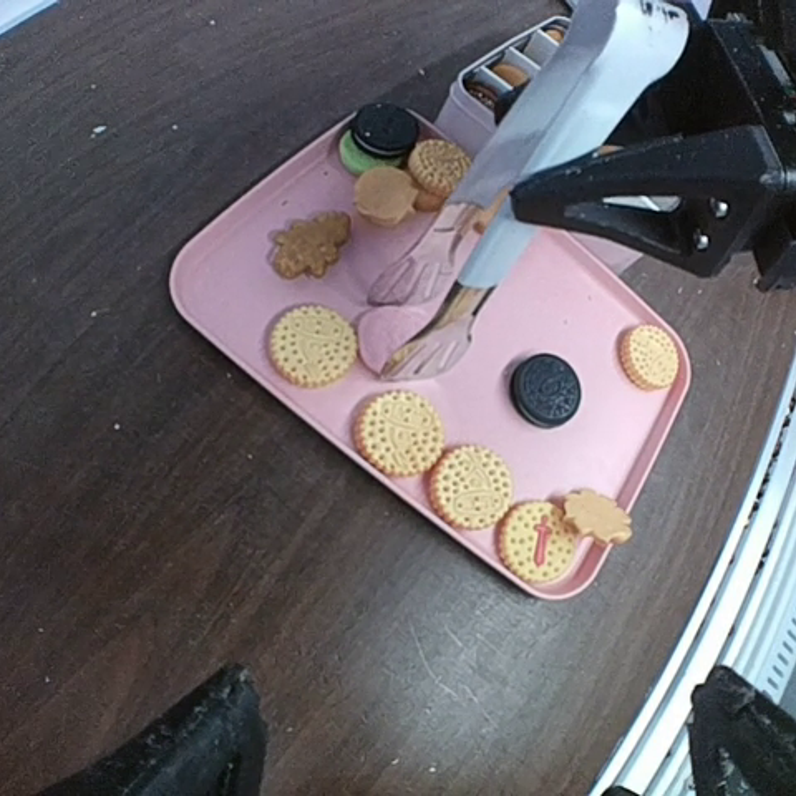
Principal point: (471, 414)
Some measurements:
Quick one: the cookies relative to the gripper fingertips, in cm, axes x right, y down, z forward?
(-4.0, -4.3, 20.5)
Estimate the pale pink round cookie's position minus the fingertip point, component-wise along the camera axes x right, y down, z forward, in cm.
(-5.3, -9.6, 22.0)
